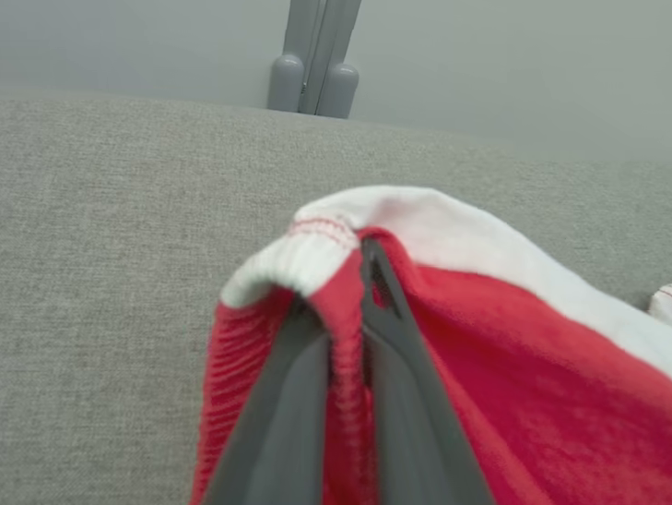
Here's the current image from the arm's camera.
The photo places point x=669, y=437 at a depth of 11.1cm.
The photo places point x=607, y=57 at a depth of 58.6cm.
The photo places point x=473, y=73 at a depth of 57.8cm.
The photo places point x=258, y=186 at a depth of 21.6cm.
